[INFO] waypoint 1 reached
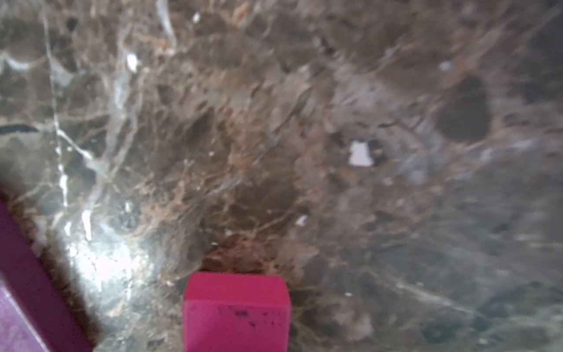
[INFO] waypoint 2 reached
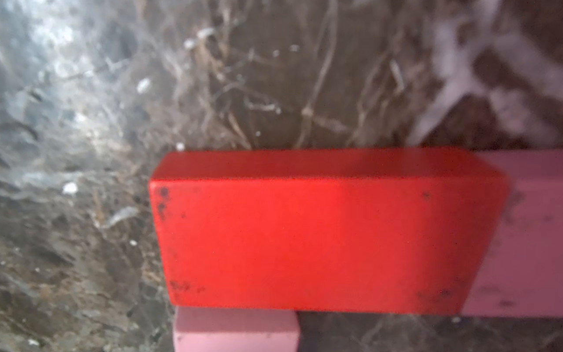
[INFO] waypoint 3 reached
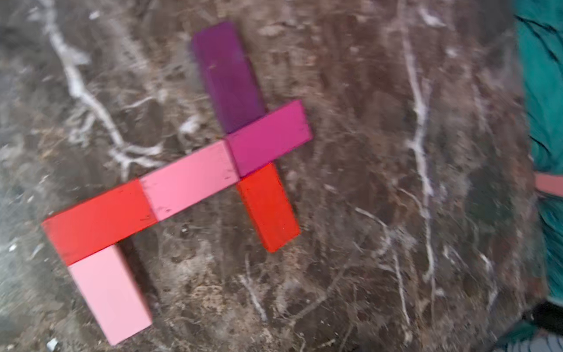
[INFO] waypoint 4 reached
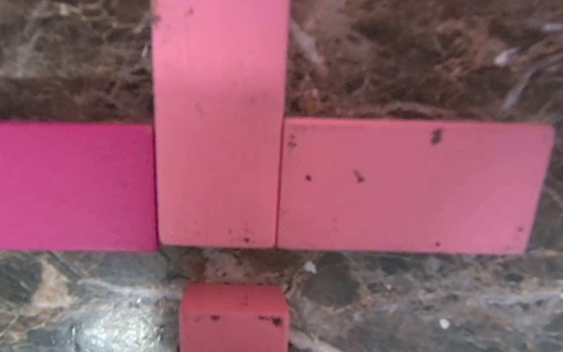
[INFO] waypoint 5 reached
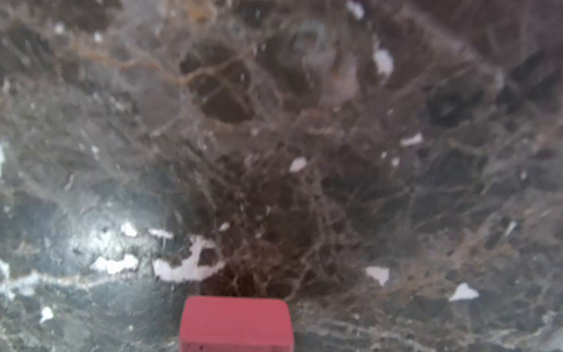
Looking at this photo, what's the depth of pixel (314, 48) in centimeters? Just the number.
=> 7.2
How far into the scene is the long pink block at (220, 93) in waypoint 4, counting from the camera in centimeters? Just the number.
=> 6.5
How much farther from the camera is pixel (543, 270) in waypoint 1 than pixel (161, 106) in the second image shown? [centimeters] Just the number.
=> 5.1
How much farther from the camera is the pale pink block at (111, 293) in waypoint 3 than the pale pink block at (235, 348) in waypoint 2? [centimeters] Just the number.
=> 10.5
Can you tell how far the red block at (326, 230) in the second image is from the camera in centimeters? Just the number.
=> 5.6
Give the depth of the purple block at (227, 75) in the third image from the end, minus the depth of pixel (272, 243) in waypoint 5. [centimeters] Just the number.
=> 11.1
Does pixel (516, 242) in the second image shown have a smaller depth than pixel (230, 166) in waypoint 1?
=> Yes.
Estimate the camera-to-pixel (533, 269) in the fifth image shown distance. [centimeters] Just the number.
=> 10.0
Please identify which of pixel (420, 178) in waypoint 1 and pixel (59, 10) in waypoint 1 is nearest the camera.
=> pixel (59, 10) in waypoint 1
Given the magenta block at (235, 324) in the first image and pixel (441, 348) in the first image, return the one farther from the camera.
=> pixel (441, 348) in the first image
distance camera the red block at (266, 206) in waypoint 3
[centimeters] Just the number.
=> 21.9
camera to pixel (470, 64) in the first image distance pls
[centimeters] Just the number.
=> 9.2
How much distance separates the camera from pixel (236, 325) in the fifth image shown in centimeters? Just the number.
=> 7.3
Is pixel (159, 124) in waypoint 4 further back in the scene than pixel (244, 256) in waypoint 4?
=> No.
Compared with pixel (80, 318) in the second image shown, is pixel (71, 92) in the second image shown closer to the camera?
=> Yes.
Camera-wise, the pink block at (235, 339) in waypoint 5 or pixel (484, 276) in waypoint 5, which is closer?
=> pink block at (235, 339) in waypoint 5
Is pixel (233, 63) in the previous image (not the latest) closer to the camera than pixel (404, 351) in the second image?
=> Yes.
